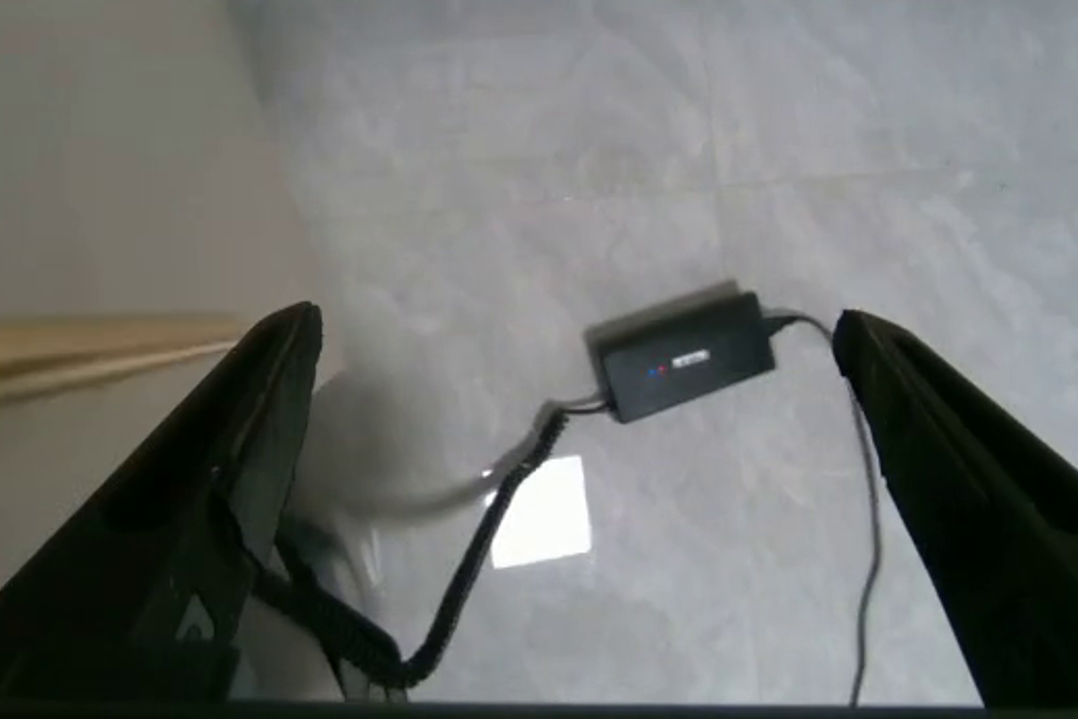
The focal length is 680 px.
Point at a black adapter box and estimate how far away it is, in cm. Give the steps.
Pixel: (690, 354)
Opposite edges: (602, 383), (764, 329)
Apparent span = √((764 − 602)² + (383 − 329)²) = 171 px
Actual span ≈ 20.0 cm
Distance from the camera = focal length × actual span / apparent span = 680 × 20.0 / 171 = 79.5 cm
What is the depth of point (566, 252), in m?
0.808
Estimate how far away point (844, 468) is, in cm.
87.5
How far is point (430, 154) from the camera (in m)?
0.775
